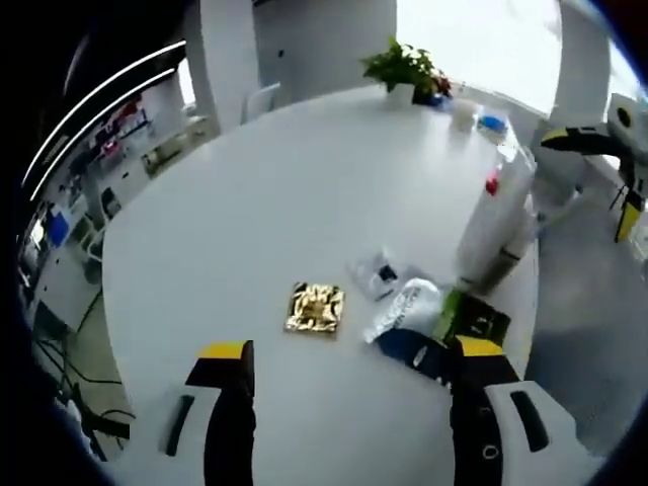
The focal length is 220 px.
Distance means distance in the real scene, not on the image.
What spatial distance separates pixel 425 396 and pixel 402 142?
0.578 metres

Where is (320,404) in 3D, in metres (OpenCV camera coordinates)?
(-0.024, 0.152, 0.169)

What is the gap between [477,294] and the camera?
23.2 centimetres

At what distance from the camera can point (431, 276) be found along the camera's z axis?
25.5cm

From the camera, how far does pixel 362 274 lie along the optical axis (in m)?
0.264

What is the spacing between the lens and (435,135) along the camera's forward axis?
58.1 cm

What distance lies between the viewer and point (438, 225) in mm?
314

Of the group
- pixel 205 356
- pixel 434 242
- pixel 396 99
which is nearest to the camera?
pixel 205 356

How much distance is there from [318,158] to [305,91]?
8.834ft

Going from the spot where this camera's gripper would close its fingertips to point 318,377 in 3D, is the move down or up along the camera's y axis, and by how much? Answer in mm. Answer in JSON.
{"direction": "down", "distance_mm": 78}

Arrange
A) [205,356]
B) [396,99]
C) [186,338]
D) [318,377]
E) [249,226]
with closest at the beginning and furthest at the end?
[205,356] < [318,377] < [186,338] < [249,226] < [396,99]

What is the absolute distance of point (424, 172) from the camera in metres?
0.416

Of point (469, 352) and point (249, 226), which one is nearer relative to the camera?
point (469, 352)

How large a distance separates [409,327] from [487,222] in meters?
0.135

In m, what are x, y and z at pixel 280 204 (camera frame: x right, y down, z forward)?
(-0.115, -0.081, 0.367)

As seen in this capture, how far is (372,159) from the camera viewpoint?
45.7 centimetres

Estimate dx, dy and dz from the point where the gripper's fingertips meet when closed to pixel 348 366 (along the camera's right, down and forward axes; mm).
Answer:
(6, 68, 70)

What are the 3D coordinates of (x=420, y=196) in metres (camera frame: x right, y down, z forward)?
(0.136, -0.094, 0.361)

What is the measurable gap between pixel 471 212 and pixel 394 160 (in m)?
0.214

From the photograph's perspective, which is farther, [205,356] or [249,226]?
[249,226]

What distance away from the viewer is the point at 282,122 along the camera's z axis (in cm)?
73.7

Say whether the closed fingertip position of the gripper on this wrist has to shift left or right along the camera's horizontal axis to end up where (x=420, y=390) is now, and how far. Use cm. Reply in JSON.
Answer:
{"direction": "right", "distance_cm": 7.8}

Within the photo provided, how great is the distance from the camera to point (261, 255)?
29.2cm

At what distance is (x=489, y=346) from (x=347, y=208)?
0.299 m

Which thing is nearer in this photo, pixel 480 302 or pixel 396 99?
pixel 480 302

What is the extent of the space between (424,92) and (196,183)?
1.064 metres

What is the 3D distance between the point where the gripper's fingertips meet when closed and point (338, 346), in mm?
99
